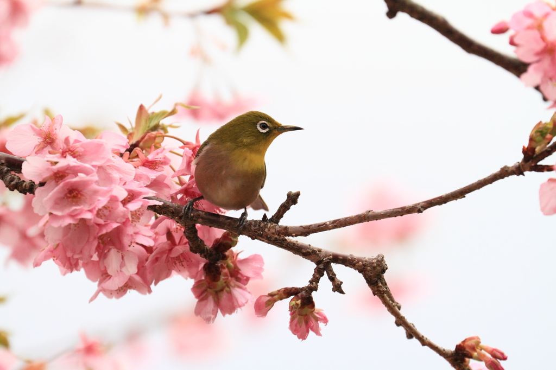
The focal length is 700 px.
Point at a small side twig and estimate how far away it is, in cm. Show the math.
Location: (200, 245)
Opposite edges: (184, 227), (216, 261)
Size in the image = √((216 - 184)² + (261 - 227)²) = 47 px
True size ≈ 2.3 cm
Distance = focal length × true size / size in the image = 700 × 2.3 / 47 = 34.3 cm
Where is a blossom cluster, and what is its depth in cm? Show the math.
Location: (297, 311)
Opposite edges: (260, 295), (325, 324)
Size in the image = √((325 - 260)² + (324 - 295)²) = 71 px
True size ≈ 3.3 cm
Distance = focal length × true size / size in the image = 700 × 3.3 / 71 = 32.5 cm
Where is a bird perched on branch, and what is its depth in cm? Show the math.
Location: (236, 163)
Opposite edges: (188, 215), (263, 113)
Size in the image = √((263 - 188)² + (215 - 113)²) = 127 px
True size ≈ 7.4 cm
Distance = focal length × true size / size in the image = 700 × 7.4 / 127 = 40.8 cm
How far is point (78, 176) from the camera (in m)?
0.305
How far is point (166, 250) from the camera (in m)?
0.356
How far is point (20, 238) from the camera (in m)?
0.463
